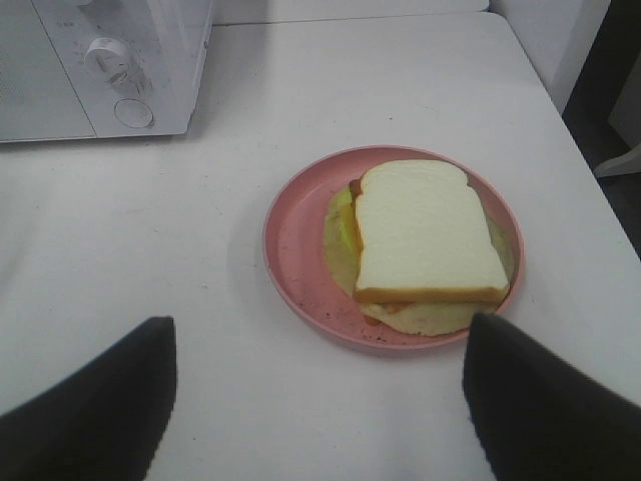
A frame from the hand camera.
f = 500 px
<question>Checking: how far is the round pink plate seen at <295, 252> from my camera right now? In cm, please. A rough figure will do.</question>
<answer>Around 43 cm.</answer>
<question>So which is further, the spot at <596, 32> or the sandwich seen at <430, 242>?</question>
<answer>The spot at <596, 32>.</answer>
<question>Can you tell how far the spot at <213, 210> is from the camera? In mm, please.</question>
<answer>Around 471 mm.</answer>
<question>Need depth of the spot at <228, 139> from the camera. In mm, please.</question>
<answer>Around 537 mm.</answer>
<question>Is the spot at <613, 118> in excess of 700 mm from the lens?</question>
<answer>Yes.</answer>
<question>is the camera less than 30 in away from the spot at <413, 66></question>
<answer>Yes.</answer>
